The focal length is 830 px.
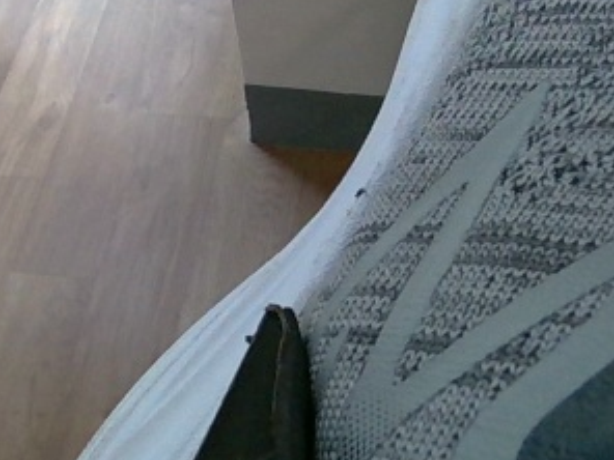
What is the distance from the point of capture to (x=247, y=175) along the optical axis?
0.947m

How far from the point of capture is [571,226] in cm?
8.0

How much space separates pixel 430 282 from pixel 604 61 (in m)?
0.032

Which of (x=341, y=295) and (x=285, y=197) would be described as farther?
(x=285, y=197)

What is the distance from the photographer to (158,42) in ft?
3.503

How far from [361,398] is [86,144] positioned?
0.956 meters

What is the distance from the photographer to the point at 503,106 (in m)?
0.098

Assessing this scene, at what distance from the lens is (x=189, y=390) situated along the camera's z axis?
0.383 feet

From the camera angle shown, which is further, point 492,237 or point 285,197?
point 285,197

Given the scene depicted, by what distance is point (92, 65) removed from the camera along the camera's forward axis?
1.055 metres

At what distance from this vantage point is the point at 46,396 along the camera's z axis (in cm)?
82.7

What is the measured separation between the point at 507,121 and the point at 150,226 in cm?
84.9

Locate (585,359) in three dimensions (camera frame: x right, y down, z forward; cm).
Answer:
(2.2, 1.0, 6.9)

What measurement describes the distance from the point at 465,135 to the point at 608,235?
27 millimetres

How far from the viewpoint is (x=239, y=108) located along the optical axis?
999mm

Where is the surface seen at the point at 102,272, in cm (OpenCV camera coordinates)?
(-22.3, 4.6, 89.6)

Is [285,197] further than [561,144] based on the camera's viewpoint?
Yes

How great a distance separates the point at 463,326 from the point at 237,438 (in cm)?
2.3

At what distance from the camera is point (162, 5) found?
1102 mm

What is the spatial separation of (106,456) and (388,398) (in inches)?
2.27

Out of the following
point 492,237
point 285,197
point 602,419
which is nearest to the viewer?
point 602,419

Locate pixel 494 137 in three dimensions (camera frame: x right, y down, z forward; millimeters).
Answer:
(21, -11, 95)

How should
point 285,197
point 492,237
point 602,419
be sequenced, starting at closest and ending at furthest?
point 602,419 < point 492,237 < point 285,197
